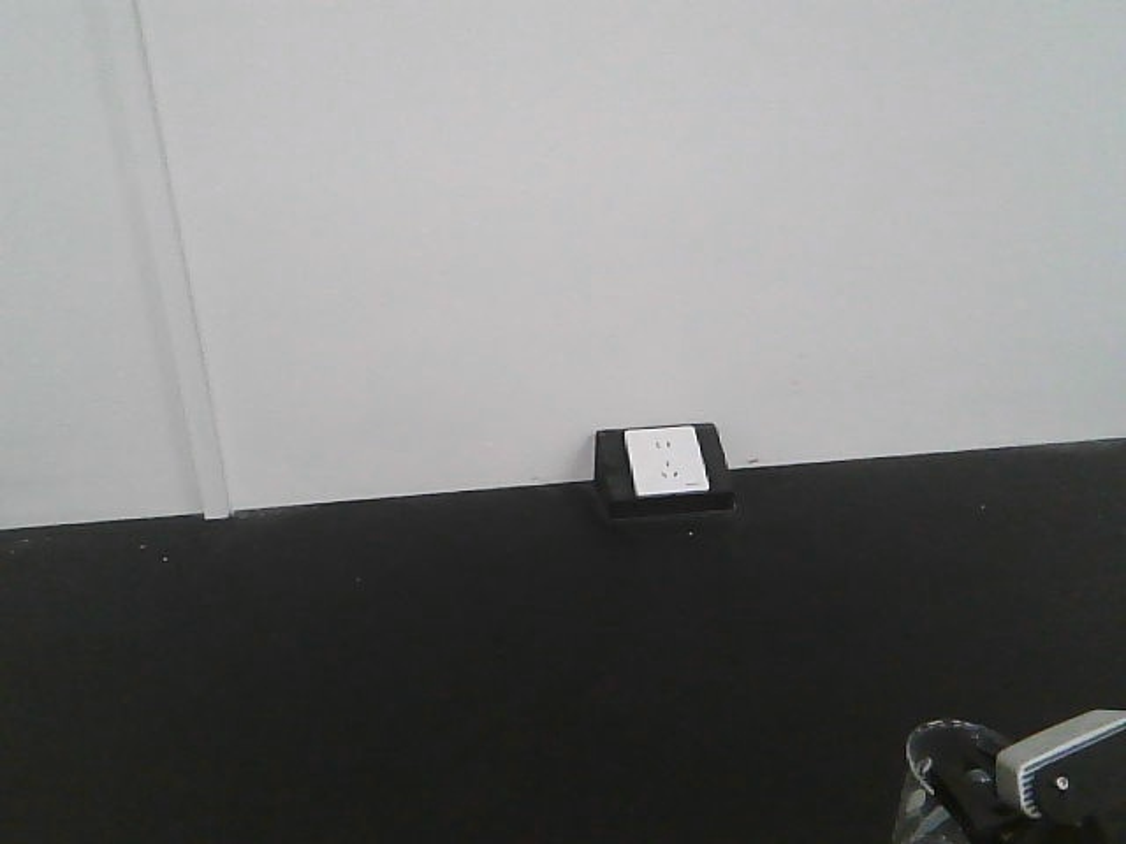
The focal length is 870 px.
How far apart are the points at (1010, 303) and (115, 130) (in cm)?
99.9
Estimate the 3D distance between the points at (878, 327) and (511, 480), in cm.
47.7
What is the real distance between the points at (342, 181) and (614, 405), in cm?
38.9
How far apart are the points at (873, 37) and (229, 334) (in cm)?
74.3
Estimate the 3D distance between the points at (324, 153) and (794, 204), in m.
0.501
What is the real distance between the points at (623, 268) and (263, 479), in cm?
47.3
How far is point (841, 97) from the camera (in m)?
0.917
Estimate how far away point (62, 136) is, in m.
0.808
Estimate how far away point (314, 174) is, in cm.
86.2
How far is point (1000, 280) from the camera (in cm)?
103.5
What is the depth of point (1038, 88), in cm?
93.9
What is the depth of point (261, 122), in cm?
83.3
